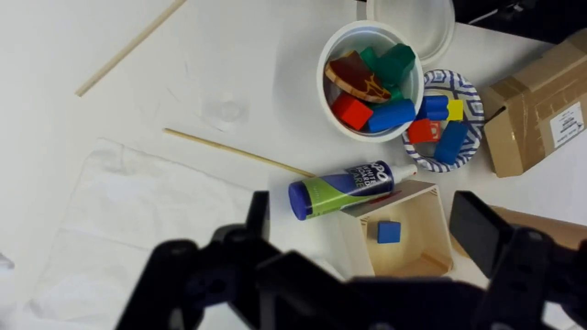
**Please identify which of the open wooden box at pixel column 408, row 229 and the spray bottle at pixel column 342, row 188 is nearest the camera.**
Between the open wooden box at pixel column 408, row 229 and the spray bottle at pixel column 342, row 188, the one closer to the camera is the spray bottle.

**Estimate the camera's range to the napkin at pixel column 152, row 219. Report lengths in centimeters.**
From the lens, the napkin at pixel column 152, row 219 is about 41.4 cm away.

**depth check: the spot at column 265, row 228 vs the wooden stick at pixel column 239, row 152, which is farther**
Of the spot at column 265, row 228 and the wooden stick at pixel column 239, row 152, the one farther from the camera is the wooden stick at pixel column 239, row 152.

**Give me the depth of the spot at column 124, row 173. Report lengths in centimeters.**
The spot at column 124, row 173 has a depth from the camera of 40.1 cm.

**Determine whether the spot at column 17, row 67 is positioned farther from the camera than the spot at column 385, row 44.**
No.

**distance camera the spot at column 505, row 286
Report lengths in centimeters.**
The distance from the camera to the spot at column 505, row 286 is 8.4 cm.

